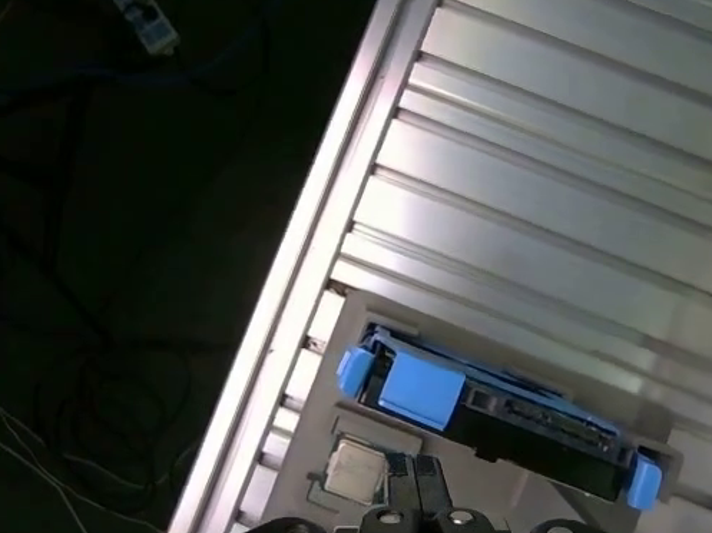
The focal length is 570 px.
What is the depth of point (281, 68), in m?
1.22
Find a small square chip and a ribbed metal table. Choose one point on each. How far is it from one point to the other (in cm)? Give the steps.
Small square chip: at (350, 469), depth ≈ 34.0 cm
Ribbed metal table: at (602, 129), depth ≈ 36.4 cm
Offset in the image plane ≈ 26.5 cm
Depth offset = 36.4 - 34.0 = 2.4 cm
Total distance = √(offset in the image plane² + depth offset²) = √(26.5² + 2.4²) = 26.6 cm
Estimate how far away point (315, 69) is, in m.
1.22
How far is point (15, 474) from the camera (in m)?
1.22
